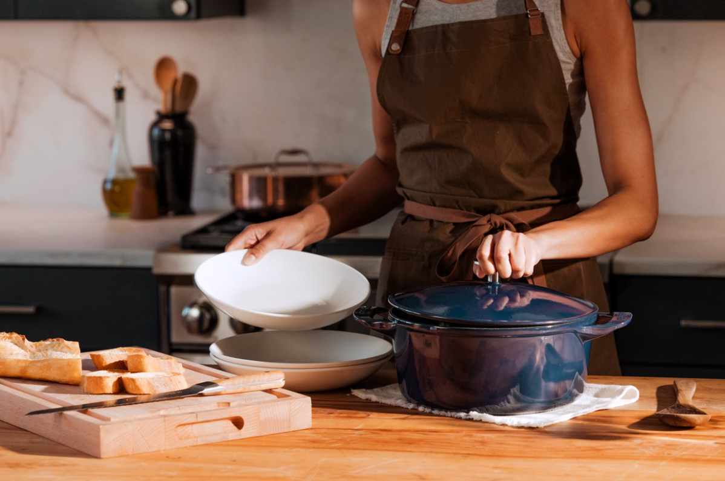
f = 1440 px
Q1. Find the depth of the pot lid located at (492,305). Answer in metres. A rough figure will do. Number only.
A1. 1.7

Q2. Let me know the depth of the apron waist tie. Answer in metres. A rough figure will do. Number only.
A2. 2.0

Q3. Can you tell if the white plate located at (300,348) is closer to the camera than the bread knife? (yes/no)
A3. no

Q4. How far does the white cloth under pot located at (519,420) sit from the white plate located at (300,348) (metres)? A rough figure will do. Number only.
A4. 0.4

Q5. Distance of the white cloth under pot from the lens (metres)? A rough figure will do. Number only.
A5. 1.7

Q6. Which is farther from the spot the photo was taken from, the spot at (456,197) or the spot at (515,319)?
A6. spot at (456,197)

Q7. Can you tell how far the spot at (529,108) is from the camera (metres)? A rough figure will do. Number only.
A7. 2.1

